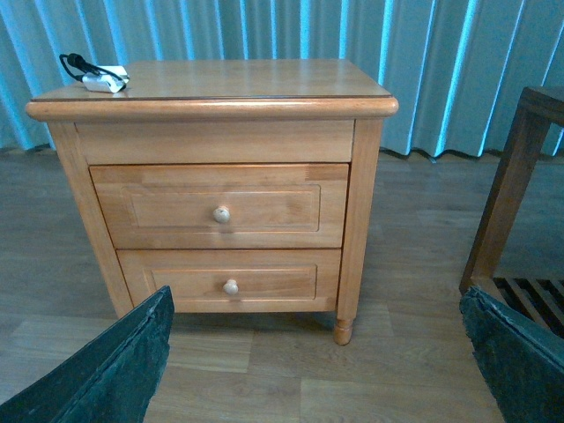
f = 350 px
- Could you estimate how far the point at x=256, y=15 is from the camera?
- I'd estimate 134 cm.
- Determine whether the point at x=14, y=39 is located at a distance greater than 300 cm from the camera.
- No.
- Is the point at x=421, y=374 out past 100 cm from the camera?
- No.
